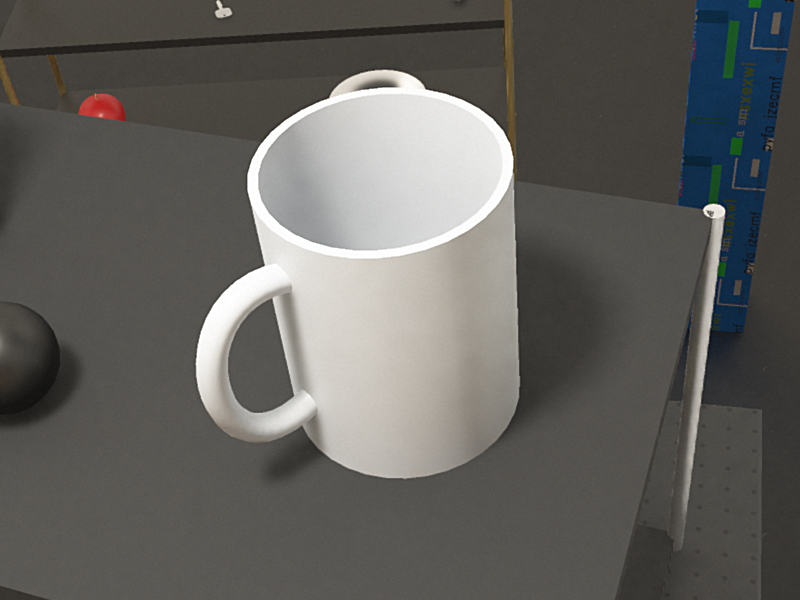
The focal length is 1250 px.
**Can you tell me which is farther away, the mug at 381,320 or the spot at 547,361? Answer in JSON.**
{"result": "spot at 547,361"}

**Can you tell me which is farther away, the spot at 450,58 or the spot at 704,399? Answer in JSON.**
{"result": "spot at 450,58"}

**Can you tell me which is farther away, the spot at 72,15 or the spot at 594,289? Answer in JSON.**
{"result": "spot at 72,15"}

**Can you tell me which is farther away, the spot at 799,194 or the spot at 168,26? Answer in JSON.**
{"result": "spot at 799,194"}

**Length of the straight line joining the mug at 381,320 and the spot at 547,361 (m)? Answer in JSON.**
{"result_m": 0.11}

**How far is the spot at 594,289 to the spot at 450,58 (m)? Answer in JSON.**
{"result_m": 2.25}

